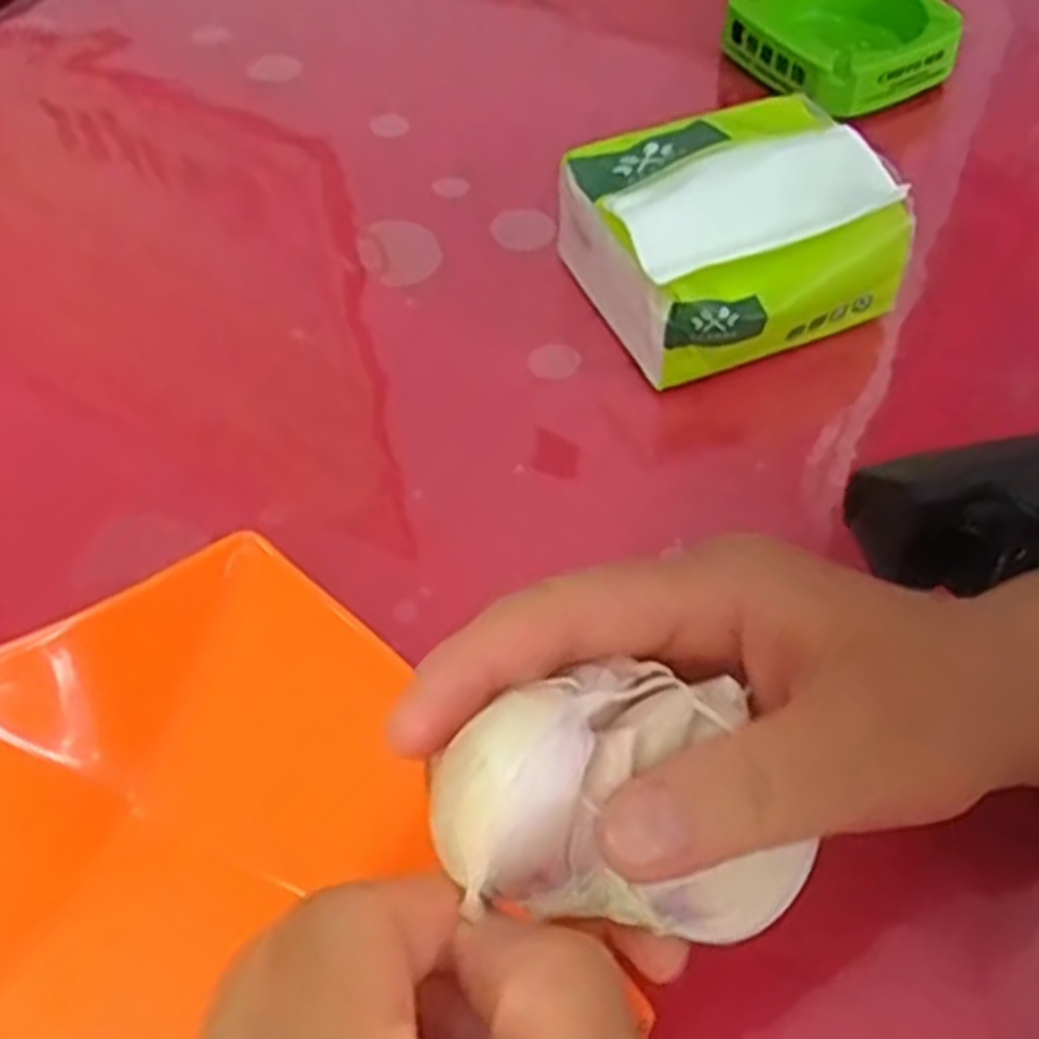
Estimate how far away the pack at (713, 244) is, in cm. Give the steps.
Opposite edges: (581, 288), (908, 185)
Actual size ≈ 12.7 cm
Size in pixels = sqrt((908 - 581)^2 + (288 - 185)^2) = 343 px
Focal length ≈ 1040 px
Depth = focal length * actual size / size in pixels = 1040 * 12.7 / 343 = 38.5 cm
